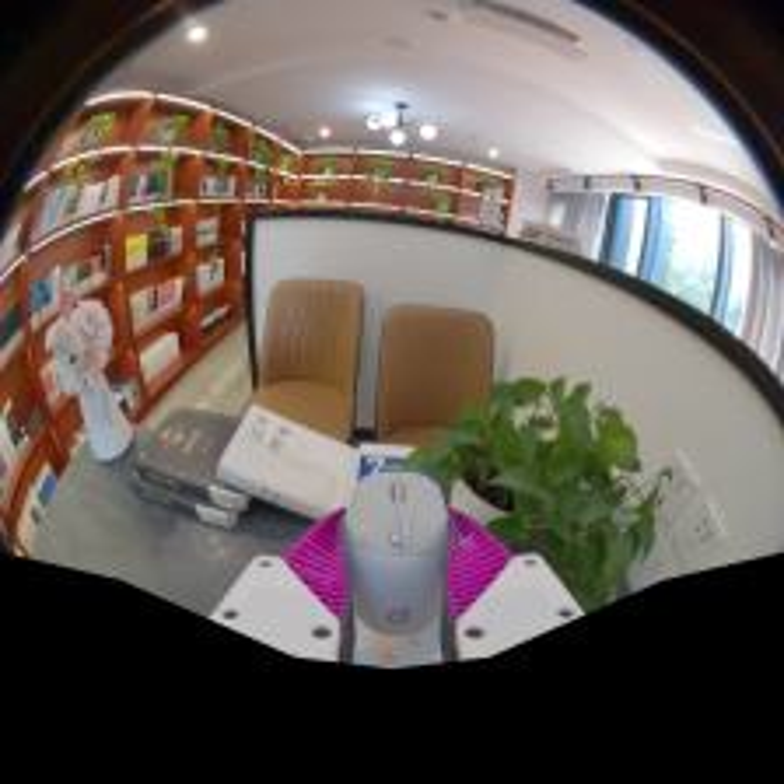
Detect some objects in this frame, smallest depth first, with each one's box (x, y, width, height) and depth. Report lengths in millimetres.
- green potted plant: [402, 378, 263, 231]; 252 mm
- dark gray book: [133, 406, 115, 105]; 415 mm
- white book: [217, 406, 143, 112]; 424 mm
- brown leather chair: [374, 304, 120, 140]; 1001 mm
- brown leather chair: [252, 280, 112, 161]; 1256 mm
- gray curtain: [550, 192, 59, 67]; 2728 mm
- green potted plant: [315, 158, 21, 20]; 3462 mm
- green potted plant: [424, 164, 20, 22]; 3505 mm
- green potted plant: [368, 158, 24, 42]; 3524 mm
- green potted plant: [430, 192, 25, 25]; 3703 mm

